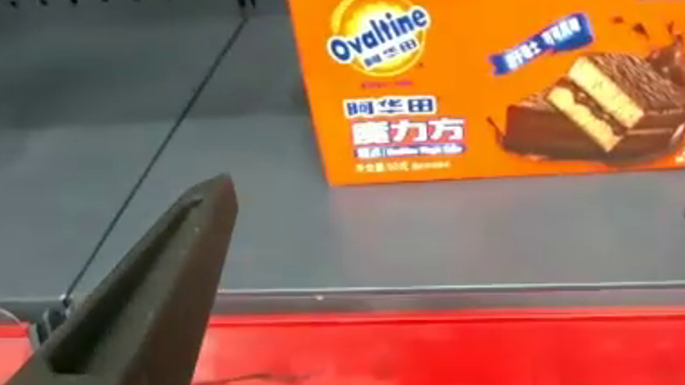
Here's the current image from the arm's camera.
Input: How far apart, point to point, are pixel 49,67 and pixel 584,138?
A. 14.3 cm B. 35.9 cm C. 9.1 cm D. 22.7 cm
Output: B
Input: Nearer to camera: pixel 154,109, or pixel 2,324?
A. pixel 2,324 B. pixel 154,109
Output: A
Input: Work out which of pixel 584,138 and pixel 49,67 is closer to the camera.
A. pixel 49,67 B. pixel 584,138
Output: B
